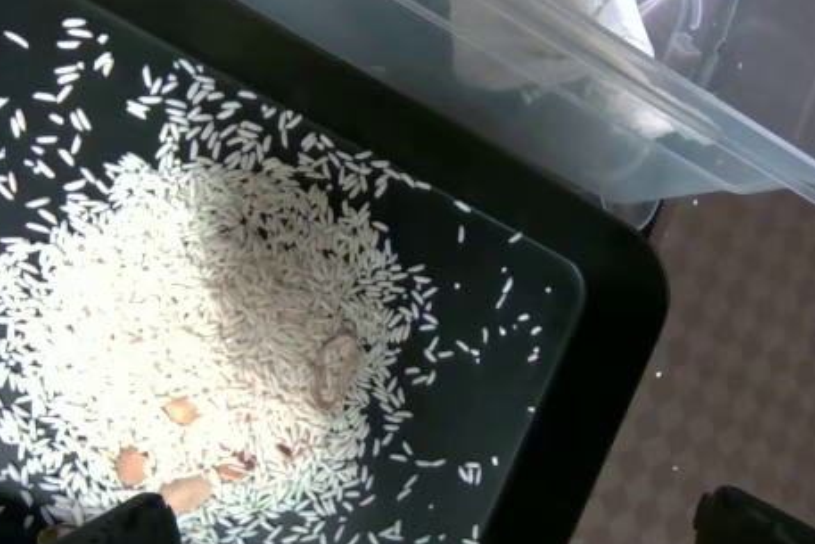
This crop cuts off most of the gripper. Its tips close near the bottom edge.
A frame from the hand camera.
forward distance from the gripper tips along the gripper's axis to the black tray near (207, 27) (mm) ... 133
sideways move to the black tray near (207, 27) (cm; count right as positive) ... -7.1
